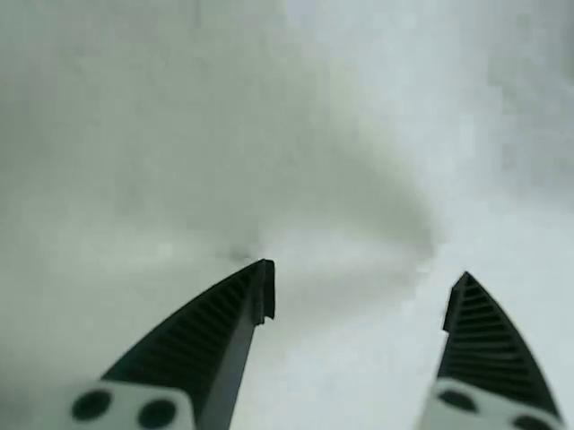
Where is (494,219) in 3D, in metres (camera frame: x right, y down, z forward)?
(0.061, 0.001, 0.125)

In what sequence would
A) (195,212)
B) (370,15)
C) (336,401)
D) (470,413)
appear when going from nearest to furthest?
(470,413) → (370,15) → (195,212) → (336,401)

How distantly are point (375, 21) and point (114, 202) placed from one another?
3.59 inches

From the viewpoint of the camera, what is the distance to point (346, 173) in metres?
0.12

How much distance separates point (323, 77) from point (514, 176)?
0.06 metres

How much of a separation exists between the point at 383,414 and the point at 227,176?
0.11m

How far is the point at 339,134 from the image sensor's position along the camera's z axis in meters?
0.12

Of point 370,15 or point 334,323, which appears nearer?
point 370,15

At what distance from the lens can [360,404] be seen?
0.15m

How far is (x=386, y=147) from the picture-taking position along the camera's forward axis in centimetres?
11.8

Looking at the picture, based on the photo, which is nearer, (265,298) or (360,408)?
(265,298)

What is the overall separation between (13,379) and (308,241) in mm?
122

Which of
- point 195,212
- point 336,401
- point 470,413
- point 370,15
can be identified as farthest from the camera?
point 336,401

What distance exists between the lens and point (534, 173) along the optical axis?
0.12 meters

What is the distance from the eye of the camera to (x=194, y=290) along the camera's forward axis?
13.5cm

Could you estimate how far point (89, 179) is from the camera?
0.12 meters

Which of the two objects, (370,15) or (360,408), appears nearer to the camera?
(370,15)

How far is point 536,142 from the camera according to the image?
117mm

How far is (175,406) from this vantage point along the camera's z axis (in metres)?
0.07

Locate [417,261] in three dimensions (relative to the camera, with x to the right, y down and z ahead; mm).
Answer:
(39, 15, 131)

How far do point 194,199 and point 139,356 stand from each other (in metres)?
0.05

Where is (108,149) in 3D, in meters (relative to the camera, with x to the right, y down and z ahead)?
(-0.055, -0.019, 0.118)

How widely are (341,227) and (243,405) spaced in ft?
0.26
